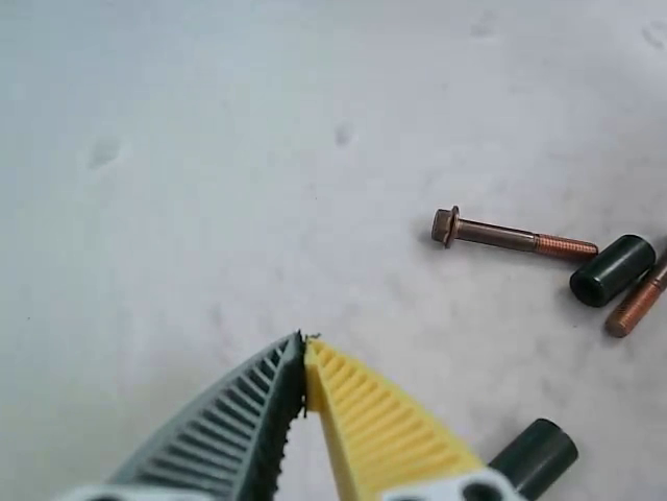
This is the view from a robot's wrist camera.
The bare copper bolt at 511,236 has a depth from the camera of 21.3cm.
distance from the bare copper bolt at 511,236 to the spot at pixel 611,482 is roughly 10.2cm
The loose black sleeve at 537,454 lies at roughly 16.2cm from the camera.
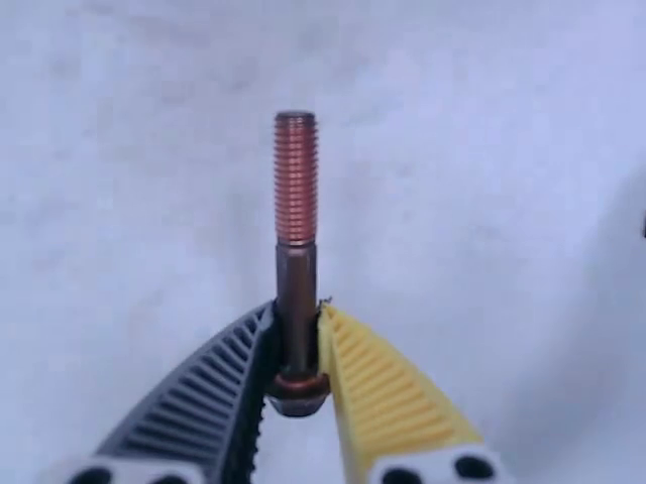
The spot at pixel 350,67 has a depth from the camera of 13.8cm.
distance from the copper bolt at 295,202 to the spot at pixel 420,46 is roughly 7.2cm
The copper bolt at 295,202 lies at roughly 10.7cm from the camera.
